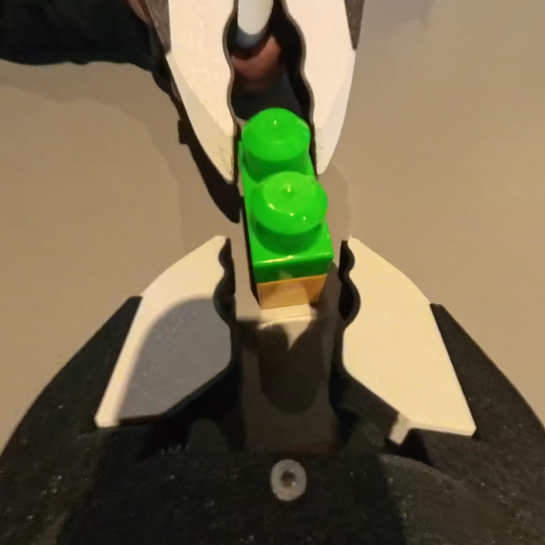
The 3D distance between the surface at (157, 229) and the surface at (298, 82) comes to one hundred twelve millimetres.
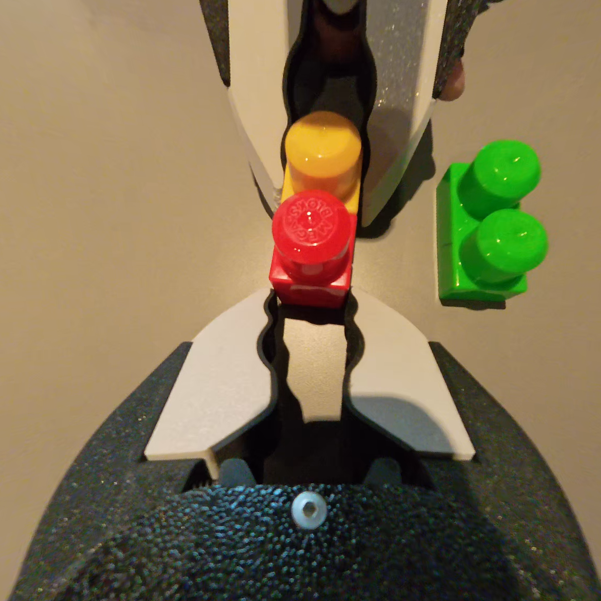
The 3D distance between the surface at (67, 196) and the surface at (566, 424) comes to two hundred eighty-two millimetres.
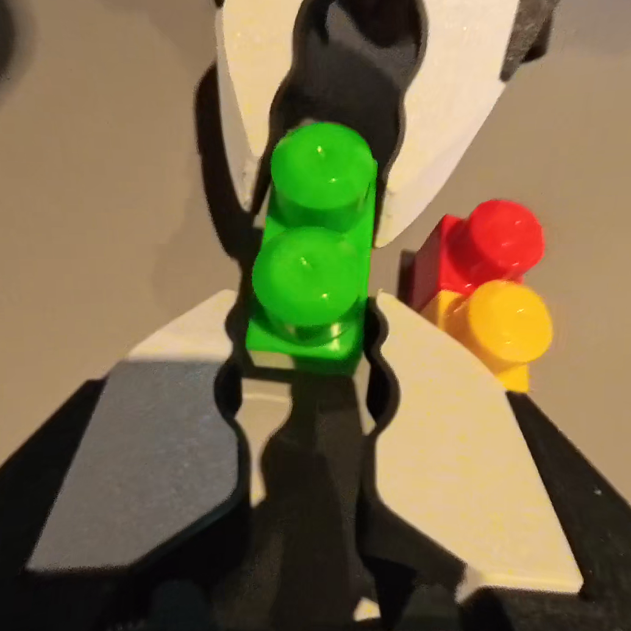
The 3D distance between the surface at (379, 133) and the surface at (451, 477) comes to two hundred seven millimetres.
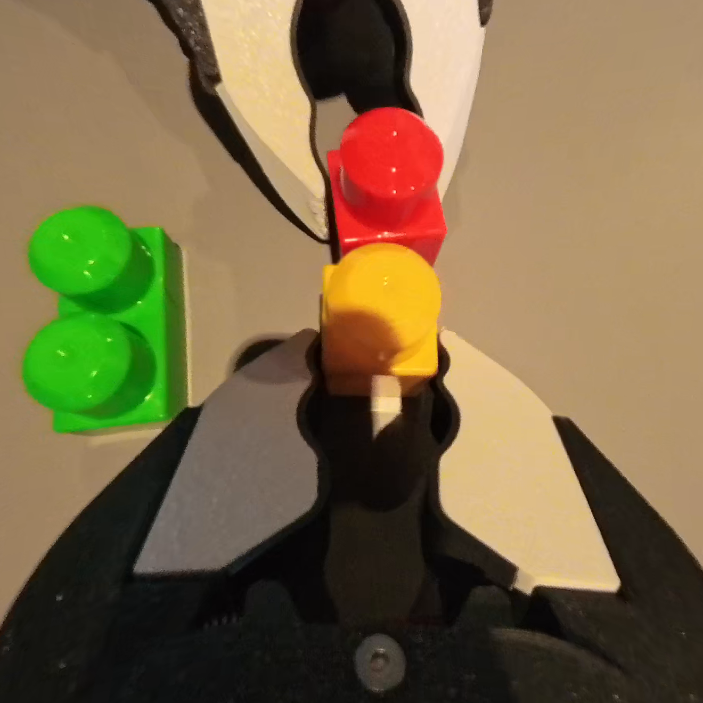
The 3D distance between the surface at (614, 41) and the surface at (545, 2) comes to thirty-six millimetres.
